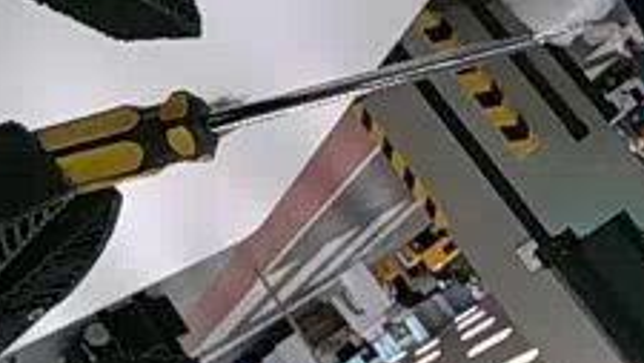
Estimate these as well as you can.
What is the distance between the camera and point (571, 150) in cm?
Approx. 272cm.

Please compute the straight-line distance between point (510, 284) and point (576, 70). I need it in cm.
Approx. 106cm.

Check the photo: how much farther is point (439, 290) than point (608, 187) in cm?
Approx. 846cm.

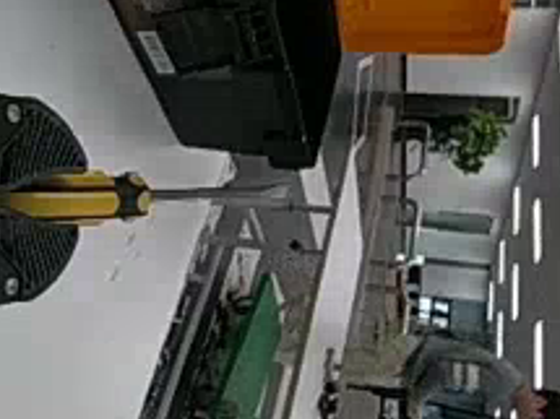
What is the distance between the camera and point (522, 24) in cm?
Approx. 892cm.

Please compute the straight-line distance between point (248, 282) and point (201, 342). I need it in cm.
Approx. 63cm.

Check the photo: how much farther is point (201, 342) than point (444, 37) in cm?
Approx. 207cm.

